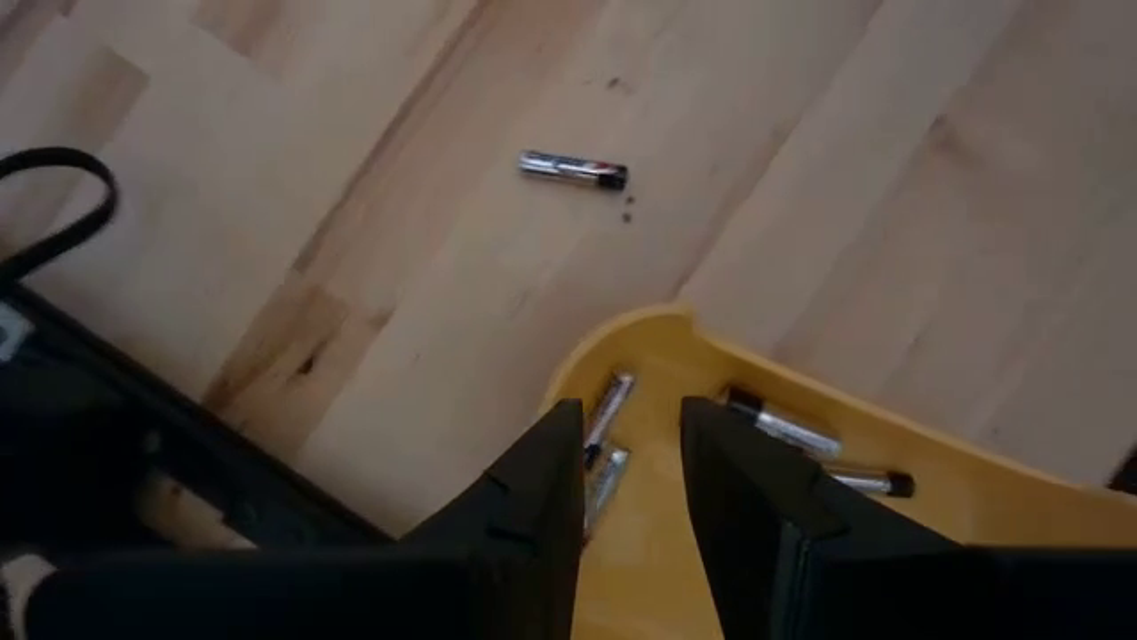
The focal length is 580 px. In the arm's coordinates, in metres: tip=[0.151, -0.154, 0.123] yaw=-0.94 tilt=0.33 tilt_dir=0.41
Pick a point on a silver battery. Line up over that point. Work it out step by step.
Silver battery: at (597, 175)
Going straight down, the gripper lands at: (575, 363)
Gap right in the picture ≈ 0.010 m
Gap up in the picture ≈ 0.077 m
Picture right, in the arm's axes = (cos(yaw), sin(yaw)) = (cos(-0.94), sin(-0.94)) = (0.590, -0.808)
Picture up, in the arm's axes = (-sin(yaw), cos(yaw)) = (0.808, 0.590)
Move = gap right × picture right + gap up × picture up = 0.010 × (0.590, -0.808) + 0.077 × (0.808, 0.590) = (0.068, 0.037) m
Goal = tip + move = (0.151, -0.154) + (0.068, 0.037) = (0.219, -0.117) m
Distance to move = √(0.068² + 0.037²) = 0.077 m
Already lined up (within 0.02 m)? 0.077 ≥ 0.02, so no
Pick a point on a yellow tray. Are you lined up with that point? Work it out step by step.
Yellow tray: at (992, 504)
Going straight down, the gripper lands at: (575, 363)
Gap right in the picture ≈ 0.168 m
Gap up in the picture ≈ -0.058 m
Picture right, in the arm's axes = (cos(yaw), sin(yaw)) = (cos(-0.94), sin(-0.94)) = (0.590, -0.808)
Picture up, in the arm's axes = (-sin(yaw), cos(yaw)) = (0.808, 0.590)
Move = gap right × picture right + gap up × picture up = 0.168 × (0.590, -0.808) + (-0.058) × (0.808, 0.590) = (0.052, -0.170) m
Goal = tip + move = (0.151, -0.154) + (0.052, -0.170) = (0.203, -0.324) m
Distance to move = √(0.052² + (-0.170)²) = 0.178 m
Lined up (within 0.02 m)? 0.178 ≥ 0.02, so no
